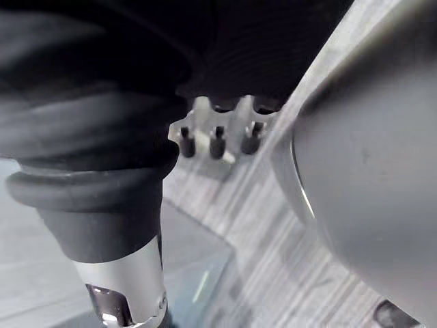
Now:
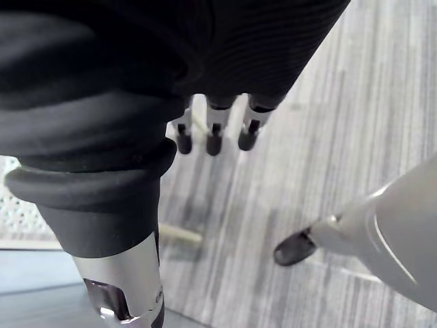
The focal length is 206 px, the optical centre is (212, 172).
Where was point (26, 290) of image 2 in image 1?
hidden
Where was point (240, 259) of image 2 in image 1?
[272, 182]
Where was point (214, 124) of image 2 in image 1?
moved
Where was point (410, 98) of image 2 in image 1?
out of view
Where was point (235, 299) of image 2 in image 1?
[258, 215]
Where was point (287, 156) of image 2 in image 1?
hidden
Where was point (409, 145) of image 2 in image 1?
out of view
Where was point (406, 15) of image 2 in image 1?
out of view
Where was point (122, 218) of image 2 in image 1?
on the gripper
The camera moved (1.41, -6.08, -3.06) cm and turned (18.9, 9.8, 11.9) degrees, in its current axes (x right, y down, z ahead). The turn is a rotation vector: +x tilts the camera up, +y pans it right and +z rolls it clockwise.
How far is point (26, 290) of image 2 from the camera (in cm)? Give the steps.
In image 1: hidden, so can't triangulate
Depth by eye ≈ 57.1 cm
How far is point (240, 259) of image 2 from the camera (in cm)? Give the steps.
In image 1: (272, 182)
Lens distortion: small
With the camera's turn undone = (272, 182) rotated by (-18.9, -9.8, -11.9) degrees = (246, 242)
Parallax in y = 242 − 259 = -17 px
Pixels from centre = 242 − 172 = 70 px
Depth = (focal length × move down − pixels from centre × move ahead) ÷ parallax = (206 × (-6.08) − 70 × (-3.06)) ÷ (-17) = (-1252.48 − (-214.2)) ÷ (-17) = -1038.28 ÷ (-17) = 61.1 cm
